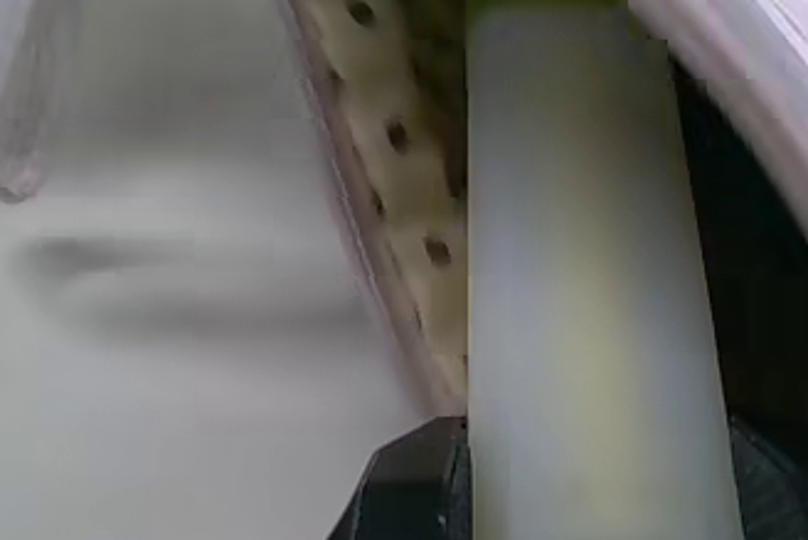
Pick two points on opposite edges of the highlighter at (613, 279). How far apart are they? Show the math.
Real size ≈ 2.3 cm
Edges: (468, 284), (704, 276)
Apparent size = sqrt((704 - 468)^2 + (284 - 276)^2) = 236 px
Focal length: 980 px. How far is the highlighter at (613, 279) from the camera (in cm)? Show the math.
Distance from the camera = focal length * real size / apparent size = 980 * 2.3 / 236 = 9.6 cm
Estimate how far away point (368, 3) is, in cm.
11.6
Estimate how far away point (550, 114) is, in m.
0.104
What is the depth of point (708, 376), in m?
0.090
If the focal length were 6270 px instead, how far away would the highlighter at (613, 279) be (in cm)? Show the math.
Distance from the camera = focal length * real size / apparent size = 6270 * 2.3 / 236 = 61.1 cm
